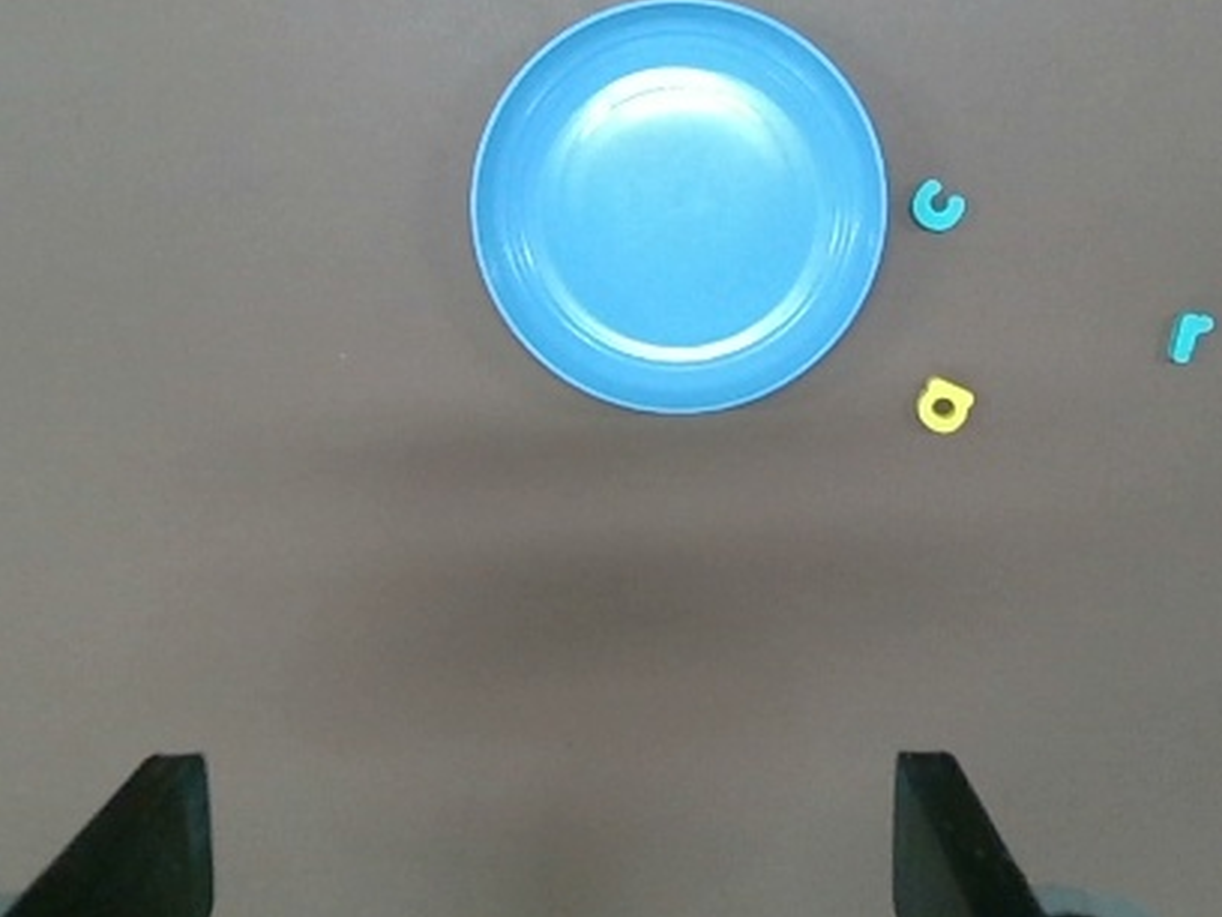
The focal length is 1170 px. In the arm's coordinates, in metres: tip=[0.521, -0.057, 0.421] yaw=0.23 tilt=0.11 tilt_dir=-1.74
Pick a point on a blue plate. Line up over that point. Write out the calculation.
Blue plate: pixel (675, 175)
Where the gripper would land: (646, 301)
Error right in the picture: about 0.016 m
Error up in the picture: about 0.062 m
Picture right, in the arm's axes = (cos(yaw), sin(yaw)) = (cos(0.23), sin(0.23)) = (0.974, 0.228)
Picture up, in the arm's axes = (-sin(yaw), cos(yaw)) = (-0.228, 0.974)
Move = error right * picture right + error up * picture up = 0.016 * (0.974, 0.228) + 0.062 * (-0.228, 0.974) = (0.001, 0.064) m
New position = tip + move = (0.521, -0.057) + (0.001, 0.064) = (0.522, 0.007) m
Distance to move = sqrt(0.001^2 + 0.064^2) = 0.064 m
Lined up to begin with (within 0.02 m)? 0.064 >= 0.02, so no
